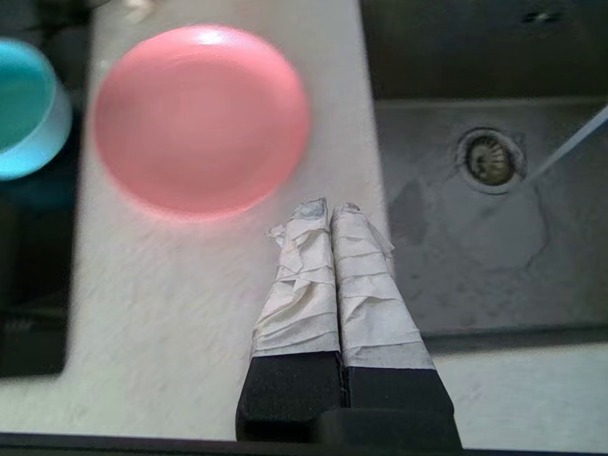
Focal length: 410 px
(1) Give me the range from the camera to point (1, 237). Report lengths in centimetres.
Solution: Approx. 36 centimetres.
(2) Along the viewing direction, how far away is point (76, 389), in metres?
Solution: Approx. 0.33 metres.
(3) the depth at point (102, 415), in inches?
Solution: Approx. 13 inches.
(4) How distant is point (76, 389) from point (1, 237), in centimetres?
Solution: Approx. 16 centimetres.
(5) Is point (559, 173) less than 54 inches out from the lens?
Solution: Yes.
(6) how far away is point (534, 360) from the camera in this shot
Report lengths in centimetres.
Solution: Approx. 38 centimetres.
